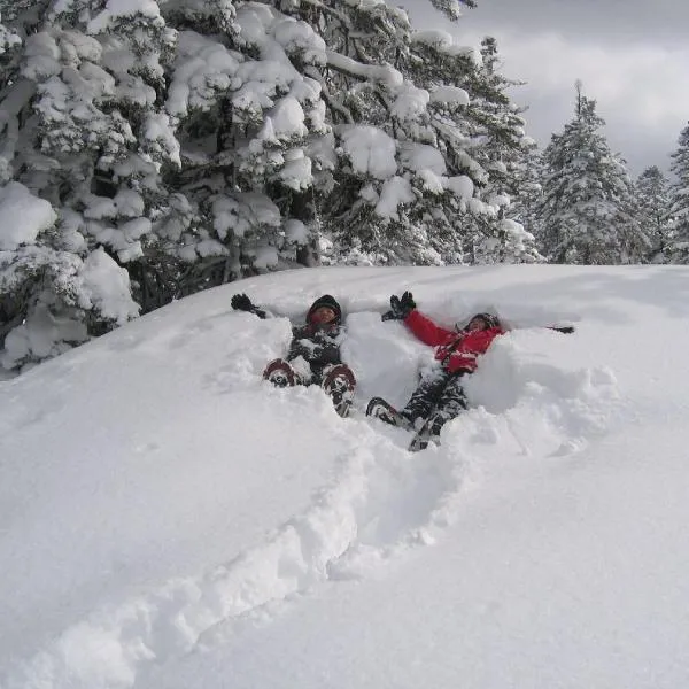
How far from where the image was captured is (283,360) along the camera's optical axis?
5.45 meters

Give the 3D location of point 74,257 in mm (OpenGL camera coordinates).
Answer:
(-2917, 935, -6441)

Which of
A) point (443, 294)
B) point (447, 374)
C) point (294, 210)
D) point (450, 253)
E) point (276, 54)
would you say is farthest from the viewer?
point (450, 253)

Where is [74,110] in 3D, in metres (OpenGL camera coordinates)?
(-2.97, 2.57, -6.57)

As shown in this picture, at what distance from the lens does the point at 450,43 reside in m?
9.05

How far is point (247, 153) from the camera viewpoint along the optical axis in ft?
25.2

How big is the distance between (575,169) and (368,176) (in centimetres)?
2160

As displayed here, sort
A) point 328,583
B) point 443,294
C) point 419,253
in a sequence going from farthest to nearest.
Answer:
point 419,253 → point 443,294 → point 328,583

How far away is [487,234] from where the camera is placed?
9156 millimetres

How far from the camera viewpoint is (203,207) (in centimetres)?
876

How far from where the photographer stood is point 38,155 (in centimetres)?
690

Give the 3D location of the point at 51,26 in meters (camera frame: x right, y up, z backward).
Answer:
(-3.38, 3.66, -6.88)

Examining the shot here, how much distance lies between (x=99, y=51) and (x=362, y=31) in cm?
448

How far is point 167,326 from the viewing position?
626 cm

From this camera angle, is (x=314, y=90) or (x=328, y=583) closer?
(x=328, y=583)

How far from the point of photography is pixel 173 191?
8.38 metres

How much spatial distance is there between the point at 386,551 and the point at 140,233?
558cm

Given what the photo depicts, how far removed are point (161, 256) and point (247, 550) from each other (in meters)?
6.29

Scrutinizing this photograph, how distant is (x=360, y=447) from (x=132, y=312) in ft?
12.6

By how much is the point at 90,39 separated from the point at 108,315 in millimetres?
3271

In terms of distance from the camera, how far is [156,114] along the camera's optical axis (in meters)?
7.27

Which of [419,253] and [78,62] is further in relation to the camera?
[419,253]

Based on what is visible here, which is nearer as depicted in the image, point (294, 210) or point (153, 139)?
point (153, 139)
